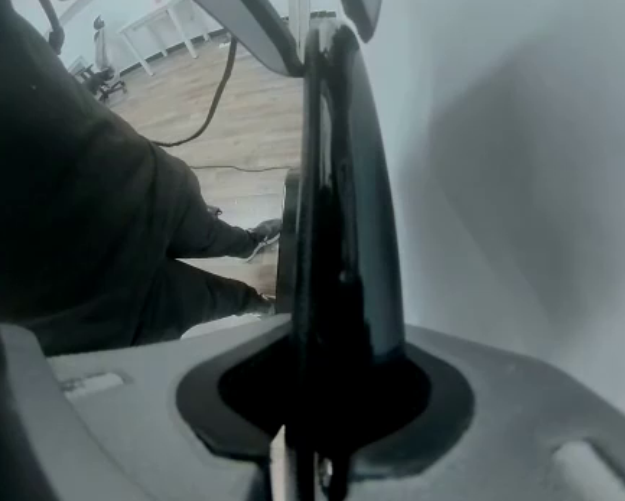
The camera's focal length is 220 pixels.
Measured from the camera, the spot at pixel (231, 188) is 5.1 feet away.
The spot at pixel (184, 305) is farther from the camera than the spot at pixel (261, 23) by 1.6 feet.
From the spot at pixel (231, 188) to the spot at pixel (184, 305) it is 3.9 feet.
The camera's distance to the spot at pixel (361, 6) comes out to 0.2 feet.
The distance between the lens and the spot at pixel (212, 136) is 5.4 feet.
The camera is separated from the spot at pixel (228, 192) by 5.0 feet.
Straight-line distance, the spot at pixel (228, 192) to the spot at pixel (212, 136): 2.0 feet.
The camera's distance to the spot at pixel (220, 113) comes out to 5.4 feet.
